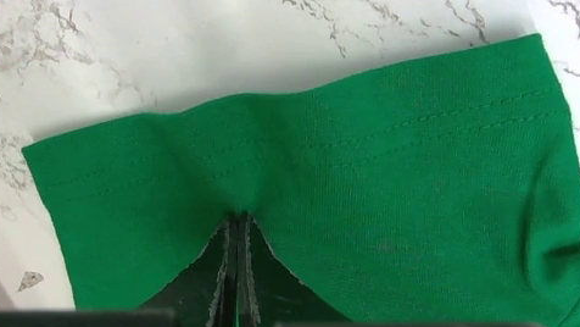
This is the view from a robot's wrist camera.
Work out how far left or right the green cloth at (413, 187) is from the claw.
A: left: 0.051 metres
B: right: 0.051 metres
B
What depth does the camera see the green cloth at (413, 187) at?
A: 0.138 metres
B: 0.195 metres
A
